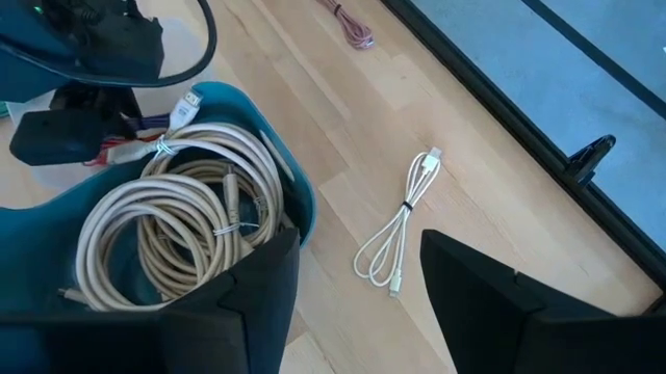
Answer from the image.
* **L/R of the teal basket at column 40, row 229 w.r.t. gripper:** Left
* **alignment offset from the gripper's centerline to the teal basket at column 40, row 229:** Left: 29 cm; down: 9 cm
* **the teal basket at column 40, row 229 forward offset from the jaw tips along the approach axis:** 19 cm
